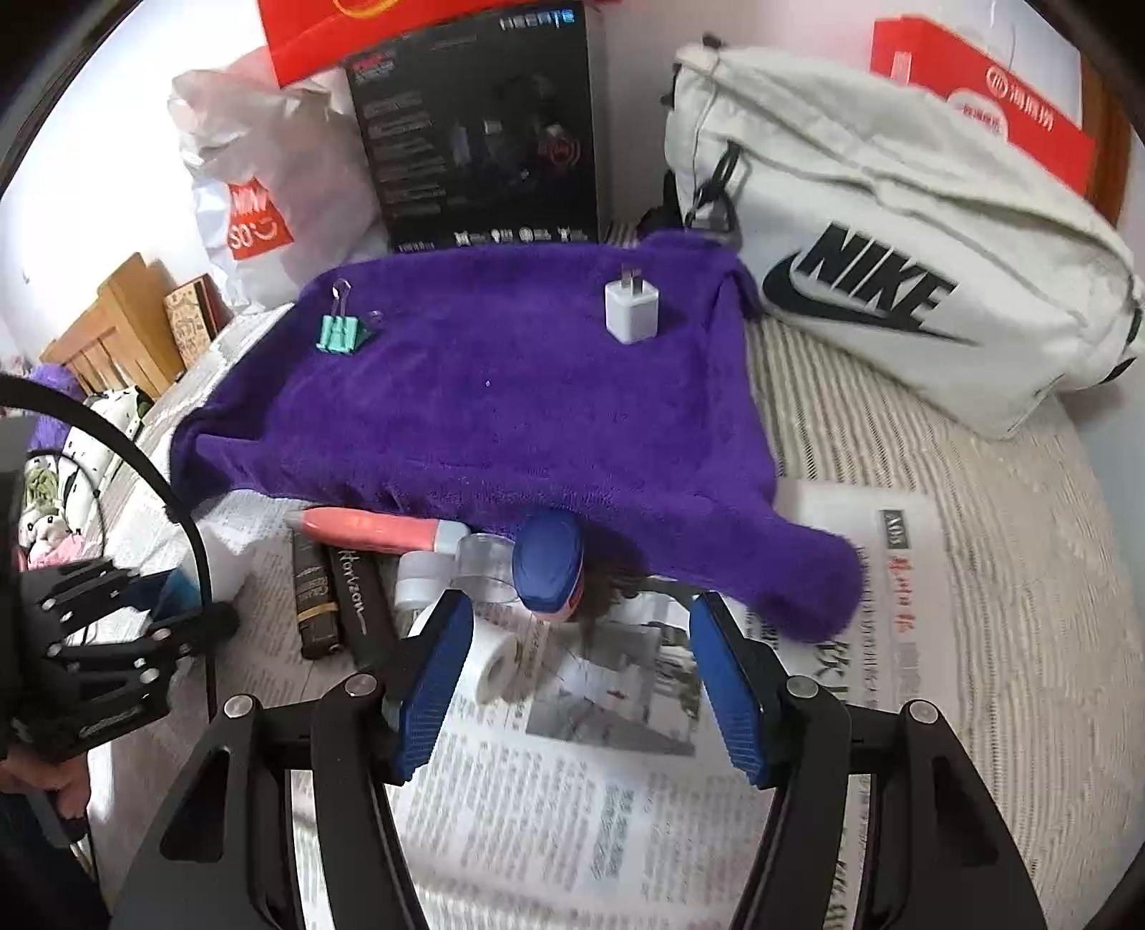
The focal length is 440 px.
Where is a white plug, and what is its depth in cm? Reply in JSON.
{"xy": [630, 298], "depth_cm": 23.4}
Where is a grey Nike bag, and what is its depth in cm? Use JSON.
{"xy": [892, 230], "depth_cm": 16.5}
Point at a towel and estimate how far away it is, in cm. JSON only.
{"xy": [491, 398], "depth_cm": 23.1}
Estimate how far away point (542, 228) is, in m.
0.335
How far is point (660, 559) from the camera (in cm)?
16.0
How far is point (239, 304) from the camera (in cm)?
35.5
